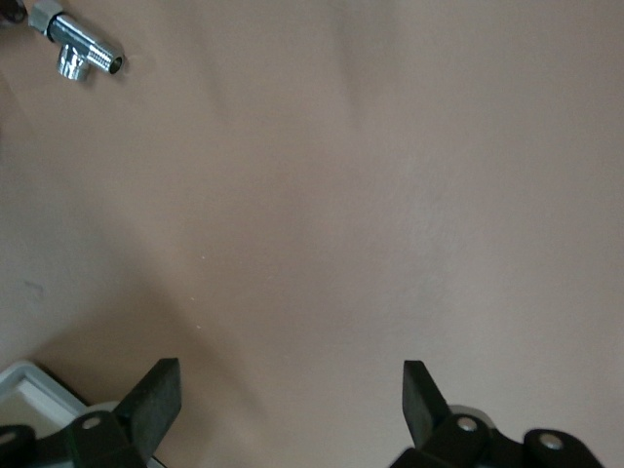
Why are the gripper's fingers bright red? The gripper's fingers are actually black, not red.
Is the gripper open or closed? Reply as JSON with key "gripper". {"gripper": "open"}
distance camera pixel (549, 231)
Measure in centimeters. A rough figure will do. ~30 cm
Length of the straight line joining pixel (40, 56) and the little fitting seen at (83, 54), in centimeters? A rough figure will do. ~5 cm
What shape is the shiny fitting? Like a T, with tubular arms
